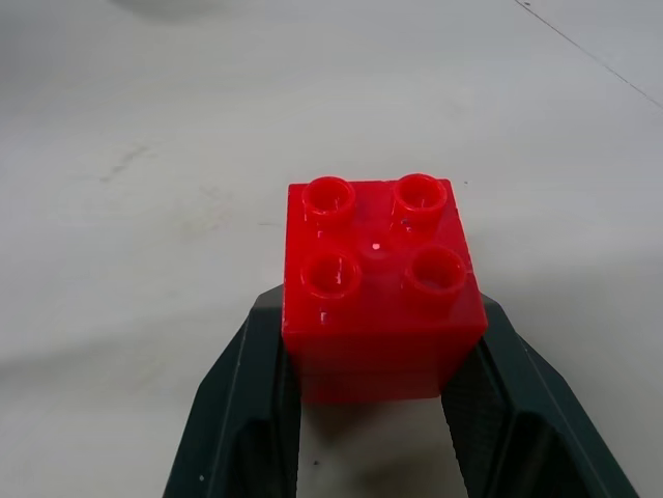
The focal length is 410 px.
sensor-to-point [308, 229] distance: 0.074 metres
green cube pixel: can't see any green cube
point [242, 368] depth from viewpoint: 0.062 metres
